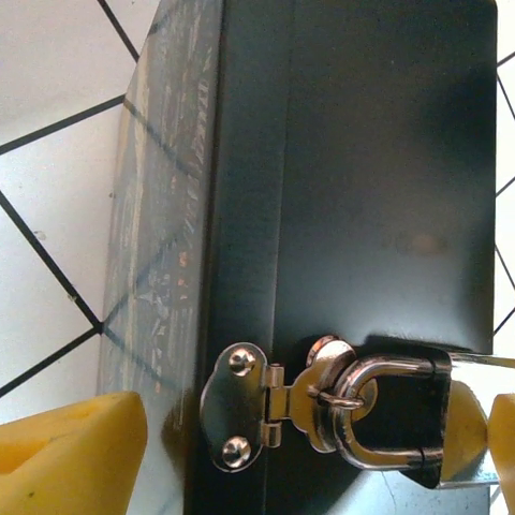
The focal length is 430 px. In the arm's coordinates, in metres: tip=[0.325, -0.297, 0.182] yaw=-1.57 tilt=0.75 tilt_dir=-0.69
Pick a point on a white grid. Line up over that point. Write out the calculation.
White grid: pixel (50, 59)
Where the gripper would land: (316, 414)
Gap right in the picture ≈ -0.062 m
Gap up in the picture ≈ 0.150 m
Picture right, in the arm's axes = (cos(yaw), sin(yaw)) = (cos(-1.57), sin(-1.57)) = (0.001, -1.000)
Picture up, in the arm's axes = (-sin(yaw), cos(yaw)) = (1.000, 0.001)
Move = gap right · picture right + gap up · picture up = -0.062 · (0.001, -1.000) + 0.150 · (1.000, 0.001) = (0.150, 0.062) m
Goal = tip + move = (0.325, -0.297) + (0.150, 0.062) = (0.475, -0.235) m
Length of the move = √(0.150² + 0.062²) = 0.162 m
Lined up before moving (within 0.02 m)? 0.162 ≥ 0.02, so no
